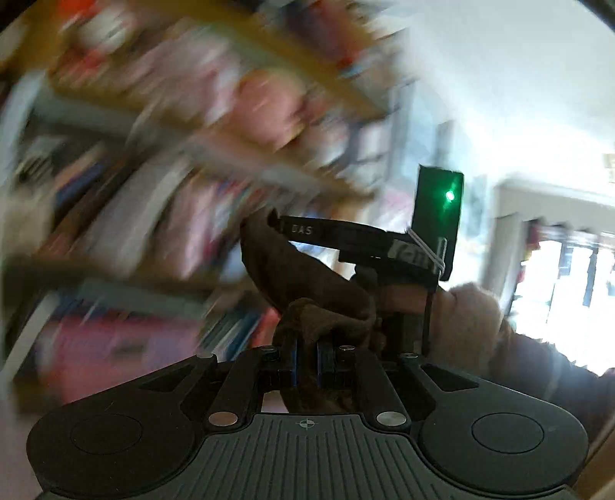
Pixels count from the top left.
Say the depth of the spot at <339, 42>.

Approx. 60.3 cm.

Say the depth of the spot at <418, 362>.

Approx. 8.6 cm.

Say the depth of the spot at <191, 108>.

Approx. 43.5 cm.

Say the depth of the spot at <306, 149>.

Approx. 63.4 cm.

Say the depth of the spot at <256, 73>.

Approx. 48.3 cm.

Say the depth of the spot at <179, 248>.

Approx. 49.7 cm.

